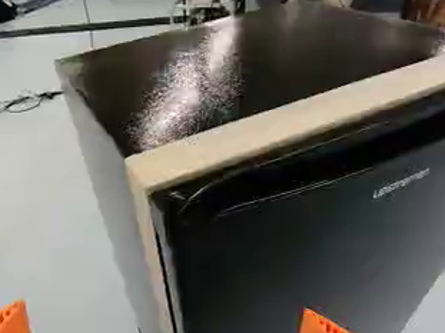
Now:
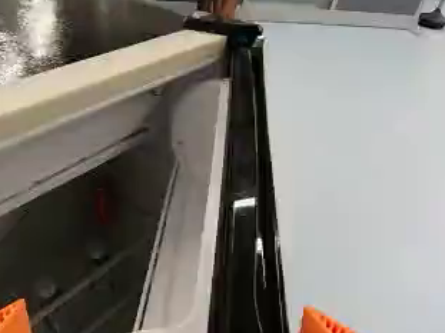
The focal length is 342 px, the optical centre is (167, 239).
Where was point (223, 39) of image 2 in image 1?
out of view
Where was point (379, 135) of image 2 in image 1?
out of view
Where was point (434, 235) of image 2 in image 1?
out of view
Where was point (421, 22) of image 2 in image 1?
out of view
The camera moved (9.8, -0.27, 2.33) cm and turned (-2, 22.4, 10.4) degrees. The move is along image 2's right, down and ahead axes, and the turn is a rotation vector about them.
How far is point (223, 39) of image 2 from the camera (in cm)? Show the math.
Same point in image 1: out of view, so can't triangulate
Depth ≈ 42.6 cm
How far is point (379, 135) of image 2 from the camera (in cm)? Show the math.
Same point in image 1: out of view, so can't triangulate
Depth ≈ 192.0 cm
